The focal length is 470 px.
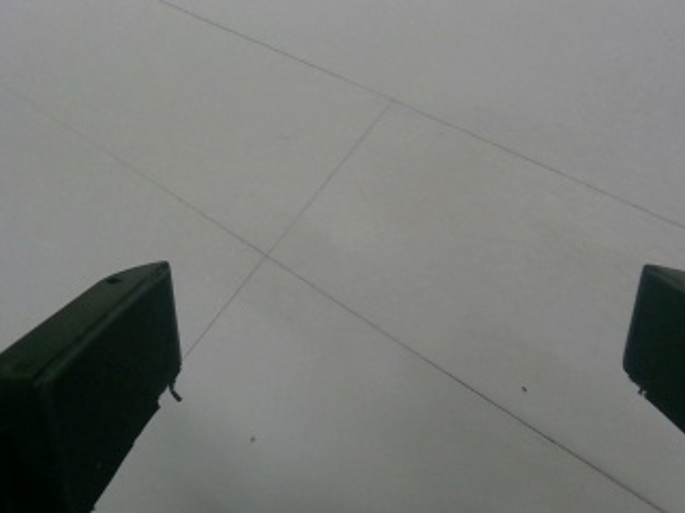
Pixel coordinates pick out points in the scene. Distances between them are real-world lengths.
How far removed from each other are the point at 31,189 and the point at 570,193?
0.247 metres

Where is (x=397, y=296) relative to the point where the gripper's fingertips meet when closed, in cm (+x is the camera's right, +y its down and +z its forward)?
(0.9, 0.9, 6.4)

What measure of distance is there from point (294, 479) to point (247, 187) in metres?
0.121

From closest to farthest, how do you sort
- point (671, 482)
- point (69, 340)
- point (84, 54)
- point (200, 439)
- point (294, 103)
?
point (69, 340), point (671, 482), point (200, 439), point (294, 103), point (84, 54)

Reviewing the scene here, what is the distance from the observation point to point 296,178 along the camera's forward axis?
0.677 feet

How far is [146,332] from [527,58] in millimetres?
206

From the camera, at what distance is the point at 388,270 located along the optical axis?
18.1cm

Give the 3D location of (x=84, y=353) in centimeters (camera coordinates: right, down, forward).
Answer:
(-3.6, 1.4, 6.5)

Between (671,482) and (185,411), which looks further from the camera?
(185,411)

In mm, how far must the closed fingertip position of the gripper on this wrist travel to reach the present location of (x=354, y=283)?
70

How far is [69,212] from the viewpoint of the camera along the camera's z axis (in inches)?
8.65

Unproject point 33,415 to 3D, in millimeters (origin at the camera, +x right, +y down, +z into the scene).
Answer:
(-39, 20, 59)

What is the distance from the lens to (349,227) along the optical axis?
0.192m

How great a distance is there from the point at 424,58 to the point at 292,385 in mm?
163

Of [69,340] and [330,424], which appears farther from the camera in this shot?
[330,424]

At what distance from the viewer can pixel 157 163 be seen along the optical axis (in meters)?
0.223

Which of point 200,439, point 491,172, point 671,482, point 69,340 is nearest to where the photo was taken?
point 69,340

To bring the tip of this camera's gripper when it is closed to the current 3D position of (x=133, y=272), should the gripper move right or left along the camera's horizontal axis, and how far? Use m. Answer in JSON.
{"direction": "left", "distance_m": 0.051}

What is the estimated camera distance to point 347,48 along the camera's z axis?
9.20 inches

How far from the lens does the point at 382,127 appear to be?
21.0 centimetres

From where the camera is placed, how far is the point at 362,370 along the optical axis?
16.7cm

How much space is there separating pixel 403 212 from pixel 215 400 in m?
0.103

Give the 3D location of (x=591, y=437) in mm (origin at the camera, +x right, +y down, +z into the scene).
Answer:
(80, 58, 145)

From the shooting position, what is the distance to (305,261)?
0.620 feet

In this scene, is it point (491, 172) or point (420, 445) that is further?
point (491, 172)

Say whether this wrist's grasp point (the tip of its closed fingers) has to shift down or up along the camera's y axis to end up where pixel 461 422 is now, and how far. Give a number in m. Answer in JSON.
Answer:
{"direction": "down", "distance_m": 0.049}

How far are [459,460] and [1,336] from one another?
19.0 centimetres
